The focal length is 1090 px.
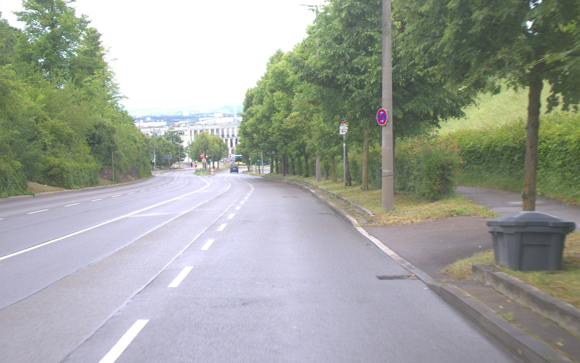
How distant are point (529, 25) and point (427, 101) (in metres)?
17.2

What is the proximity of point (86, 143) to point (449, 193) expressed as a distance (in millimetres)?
43204

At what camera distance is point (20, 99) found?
56.9 meters

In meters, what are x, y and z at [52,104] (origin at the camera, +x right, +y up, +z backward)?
(-13.94, 4.50, -64.24)

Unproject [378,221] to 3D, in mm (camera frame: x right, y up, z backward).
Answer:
(2220, -994, -27310)

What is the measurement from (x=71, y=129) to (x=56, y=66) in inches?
566

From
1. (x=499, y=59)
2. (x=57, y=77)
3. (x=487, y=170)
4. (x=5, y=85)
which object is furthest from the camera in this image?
(x=57, y=77)

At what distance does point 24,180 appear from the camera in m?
49.2

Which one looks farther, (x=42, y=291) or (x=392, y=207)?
(x=392, y=207)

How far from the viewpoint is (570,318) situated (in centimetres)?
919

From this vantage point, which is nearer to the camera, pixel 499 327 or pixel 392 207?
pixel 499 327

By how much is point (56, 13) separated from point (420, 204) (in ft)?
170

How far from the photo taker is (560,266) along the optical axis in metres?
12.2

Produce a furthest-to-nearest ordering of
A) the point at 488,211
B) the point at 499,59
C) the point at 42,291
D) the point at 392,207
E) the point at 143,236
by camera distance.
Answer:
1. the point at 392,207
2. the point at 488,211
3. the point at 143,236
4. the point at 499,59
5. the point at 42,291

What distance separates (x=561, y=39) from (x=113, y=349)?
7843 mm

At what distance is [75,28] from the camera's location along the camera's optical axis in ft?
248

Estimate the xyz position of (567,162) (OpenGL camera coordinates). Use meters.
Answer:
(7.26, 0.50, -28.67)

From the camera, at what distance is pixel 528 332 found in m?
9.23

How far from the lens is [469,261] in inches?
628

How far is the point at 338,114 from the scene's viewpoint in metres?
42.9

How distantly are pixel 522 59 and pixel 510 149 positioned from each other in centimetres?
2311

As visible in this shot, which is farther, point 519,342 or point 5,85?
point 5,85

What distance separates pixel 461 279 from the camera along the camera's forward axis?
14.5 metres
